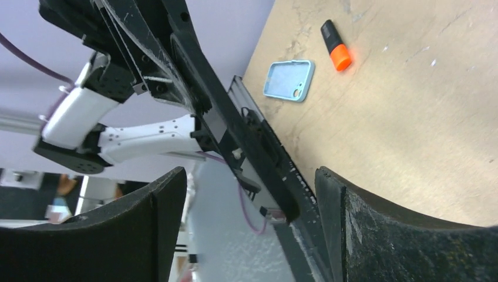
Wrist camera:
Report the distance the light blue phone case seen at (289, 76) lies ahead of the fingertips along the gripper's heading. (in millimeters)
348 millimeters

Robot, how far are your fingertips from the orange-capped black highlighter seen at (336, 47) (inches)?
12.5 inches

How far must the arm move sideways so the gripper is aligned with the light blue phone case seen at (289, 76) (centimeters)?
right by 7.4 centimeters

